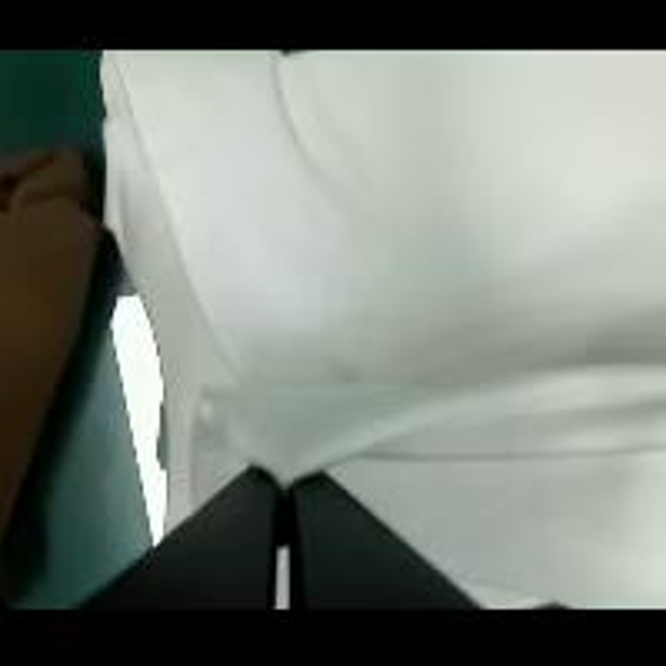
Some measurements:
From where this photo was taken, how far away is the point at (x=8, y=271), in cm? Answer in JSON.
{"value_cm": 24.9}

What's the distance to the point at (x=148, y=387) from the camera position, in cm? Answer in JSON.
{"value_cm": 27.6}

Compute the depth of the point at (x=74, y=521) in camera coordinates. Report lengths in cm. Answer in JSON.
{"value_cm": 27.4}

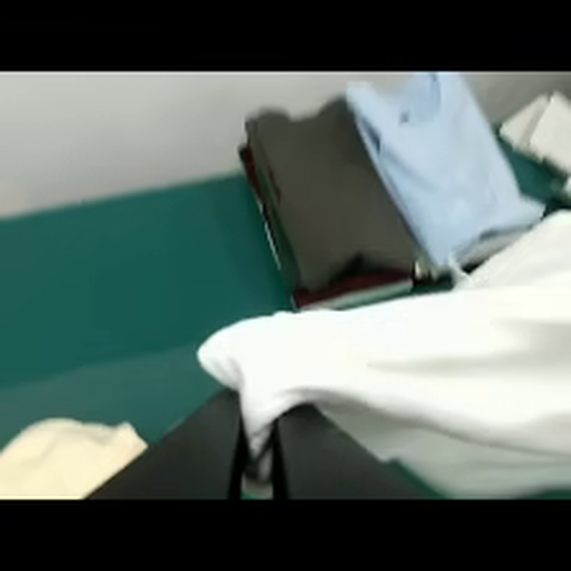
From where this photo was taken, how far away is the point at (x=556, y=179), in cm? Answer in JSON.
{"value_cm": 103.6}

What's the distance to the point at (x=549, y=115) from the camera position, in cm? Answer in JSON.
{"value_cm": 105.0}

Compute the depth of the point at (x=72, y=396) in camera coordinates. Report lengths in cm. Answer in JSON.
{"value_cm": 76.4}

